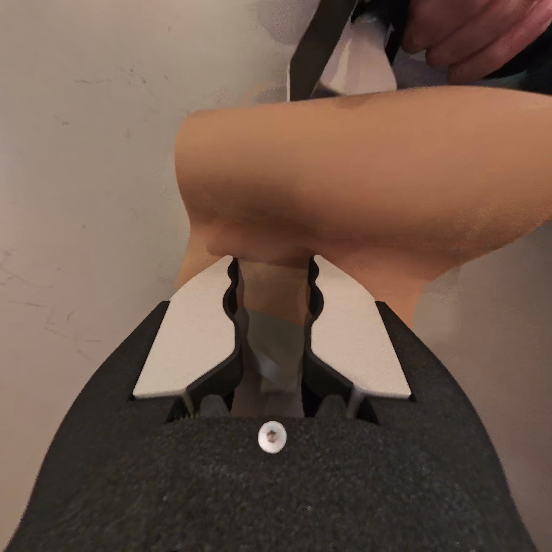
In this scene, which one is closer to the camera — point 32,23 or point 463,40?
point 463,40

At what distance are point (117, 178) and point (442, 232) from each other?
18.1 cm

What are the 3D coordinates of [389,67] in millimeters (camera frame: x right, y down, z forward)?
(64, -117, 130)

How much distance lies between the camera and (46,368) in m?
0.127

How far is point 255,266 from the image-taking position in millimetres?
147

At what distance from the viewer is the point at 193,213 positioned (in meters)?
0.124

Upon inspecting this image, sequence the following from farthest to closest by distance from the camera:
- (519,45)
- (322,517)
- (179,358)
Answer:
(519,45) → (179,358) → (322,517)

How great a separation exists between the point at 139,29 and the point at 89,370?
225 millimetres

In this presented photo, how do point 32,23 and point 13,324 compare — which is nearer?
point 13,324

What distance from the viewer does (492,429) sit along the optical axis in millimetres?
150

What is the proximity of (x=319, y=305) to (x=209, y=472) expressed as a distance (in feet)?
0.213

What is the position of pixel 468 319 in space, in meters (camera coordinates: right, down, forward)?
(0.132, 0.030, 0.159)

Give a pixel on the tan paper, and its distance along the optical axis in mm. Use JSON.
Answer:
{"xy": [343, 179], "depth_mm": 90}

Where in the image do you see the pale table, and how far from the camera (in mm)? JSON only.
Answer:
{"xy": [89, 149], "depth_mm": 145}

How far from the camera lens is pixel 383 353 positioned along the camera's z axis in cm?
7.1

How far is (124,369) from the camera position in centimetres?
6.7

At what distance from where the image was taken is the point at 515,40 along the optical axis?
11.9 centimetres

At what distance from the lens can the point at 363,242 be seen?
112 millimetres

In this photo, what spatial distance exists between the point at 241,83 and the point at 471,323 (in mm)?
231
